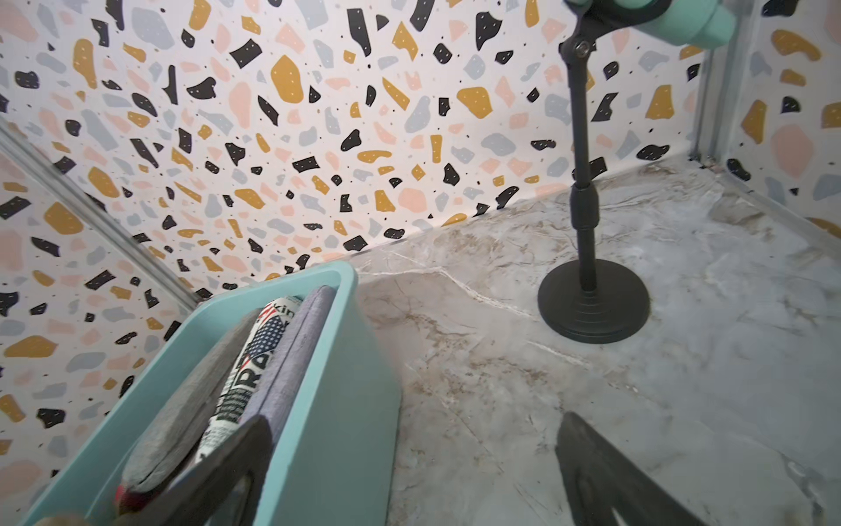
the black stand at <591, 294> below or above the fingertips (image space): Above.
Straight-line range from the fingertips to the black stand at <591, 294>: 31 centimeters.
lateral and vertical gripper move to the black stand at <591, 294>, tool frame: Right by 20 centimeters, down by 9 centimeters.
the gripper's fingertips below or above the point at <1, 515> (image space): Above.
